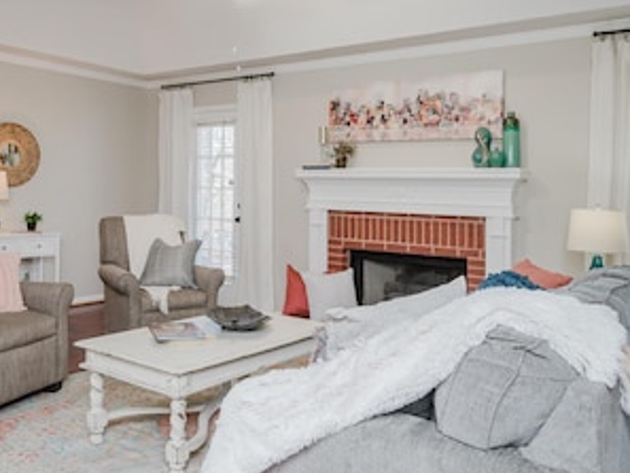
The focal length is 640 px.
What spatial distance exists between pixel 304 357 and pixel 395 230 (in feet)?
6.30

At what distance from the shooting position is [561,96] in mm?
4684

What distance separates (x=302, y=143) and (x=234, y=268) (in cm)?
146

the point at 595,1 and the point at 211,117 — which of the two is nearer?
the point at 595,1

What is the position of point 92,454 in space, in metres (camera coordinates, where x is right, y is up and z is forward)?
(-1.02, -1.00, 2.85)

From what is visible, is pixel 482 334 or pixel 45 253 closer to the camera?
pixel 482 334

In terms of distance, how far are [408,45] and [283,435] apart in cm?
410

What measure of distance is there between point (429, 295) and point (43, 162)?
4960mm

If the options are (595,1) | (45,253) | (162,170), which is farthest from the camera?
(162,170)

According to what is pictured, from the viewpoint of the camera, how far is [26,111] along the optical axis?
6.01 metres

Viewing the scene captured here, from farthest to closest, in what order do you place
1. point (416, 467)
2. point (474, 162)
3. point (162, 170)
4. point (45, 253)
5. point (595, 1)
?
1. point (162, 170)
2. point (45, 253)
3. point (474, 162)
4. point (595, 1)
5. point (416, 467)

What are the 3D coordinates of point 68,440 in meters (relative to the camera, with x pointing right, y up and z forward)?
(-1.19, -0.98, 3.00)

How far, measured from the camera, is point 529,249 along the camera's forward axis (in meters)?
4.84

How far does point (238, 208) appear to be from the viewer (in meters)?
6.38

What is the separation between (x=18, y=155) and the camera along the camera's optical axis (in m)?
5.85

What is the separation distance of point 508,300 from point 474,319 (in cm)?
13

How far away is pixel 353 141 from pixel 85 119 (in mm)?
2916

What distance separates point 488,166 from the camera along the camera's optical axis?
4.83 metres

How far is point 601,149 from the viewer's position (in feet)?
14.5

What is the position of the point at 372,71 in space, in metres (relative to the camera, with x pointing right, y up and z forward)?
(0.47, 1.40, 5.51)

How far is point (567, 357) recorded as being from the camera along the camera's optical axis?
5.26 feet

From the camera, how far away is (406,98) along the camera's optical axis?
209 inches
